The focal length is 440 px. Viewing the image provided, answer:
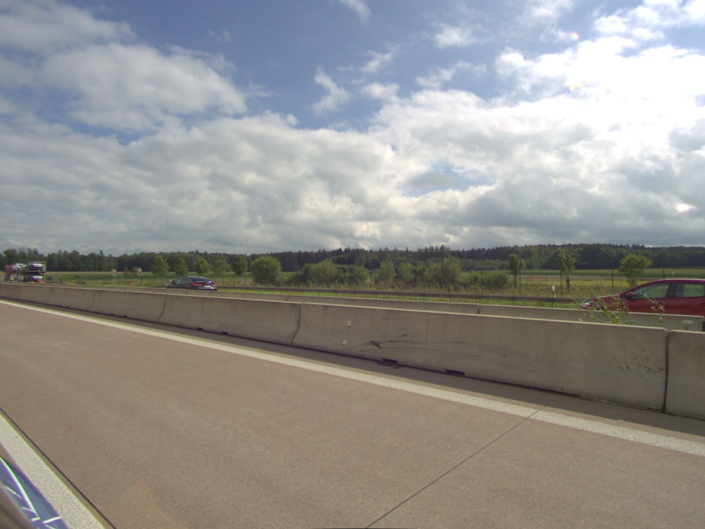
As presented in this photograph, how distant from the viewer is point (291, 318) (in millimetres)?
8724

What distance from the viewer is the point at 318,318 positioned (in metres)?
8.13

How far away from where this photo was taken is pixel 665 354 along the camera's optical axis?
14.7 ft

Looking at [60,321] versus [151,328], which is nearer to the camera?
[151,328]

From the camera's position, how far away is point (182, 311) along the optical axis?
11892 millimetres

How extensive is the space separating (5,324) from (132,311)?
3.41m

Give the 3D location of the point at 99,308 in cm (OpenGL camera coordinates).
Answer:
(-903, -154, -1603)

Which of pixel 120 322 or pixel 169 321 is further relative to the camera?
pixel 120 322

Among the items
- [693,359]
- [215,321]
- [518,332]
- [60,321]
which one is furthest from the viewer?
[60,321]

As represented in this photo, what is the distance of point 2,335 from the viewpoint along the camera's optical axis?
36.0 ft

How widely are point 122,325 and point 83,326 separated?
95cm

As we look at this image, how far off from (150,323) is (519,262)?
6812 centimetres

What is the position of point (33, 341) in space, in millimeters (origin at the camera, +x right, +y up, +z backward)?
(-6976, -1647, -9854)

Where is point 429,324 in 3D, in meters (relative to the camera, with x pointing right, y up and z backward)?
(1.15, -0.86, -6.49)

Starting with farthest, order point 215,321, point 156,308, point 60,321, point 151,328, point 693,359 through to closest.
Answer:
point 60,321
point 156,308
point 151,328
point 215,321
point 693,359

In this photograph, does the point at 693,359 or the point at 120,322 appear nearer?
the point at 693,359

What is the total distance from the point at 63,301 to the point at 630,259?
217 ft

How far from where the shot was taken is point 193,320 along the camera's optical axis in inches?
444

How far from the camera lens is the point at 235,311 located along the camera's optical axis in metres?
10.1

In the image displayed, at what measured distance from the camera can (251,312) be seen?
9.65 m

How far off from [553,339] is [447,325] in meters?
1.46

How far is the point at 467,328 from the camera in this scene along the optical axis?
6.06 metres

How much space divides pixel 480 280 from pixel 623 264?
20.9 metres
